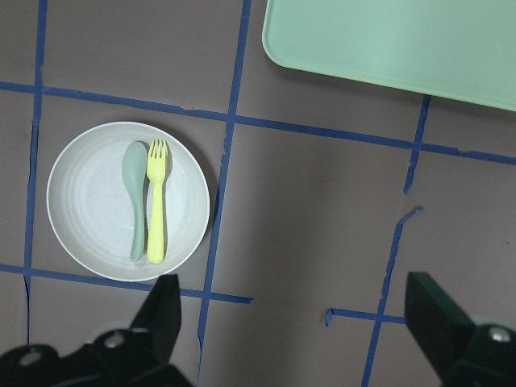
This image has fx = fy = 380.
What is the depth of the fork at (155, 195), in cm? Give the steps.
Physical size ≈ 15.7 cm
Edge pixels: (153, 263), (157, 139)
Apparent size = sqrt((157 - 153)^2 + (263 - 139)^2) = 124 px
Distance = focal length * physical size / apparent size = 380 * 15.7 / 124 = 48.1 cm
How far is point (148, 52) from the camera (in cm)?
46.0
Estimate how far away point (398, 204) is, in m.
0.496
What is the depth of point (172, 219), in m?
0.492
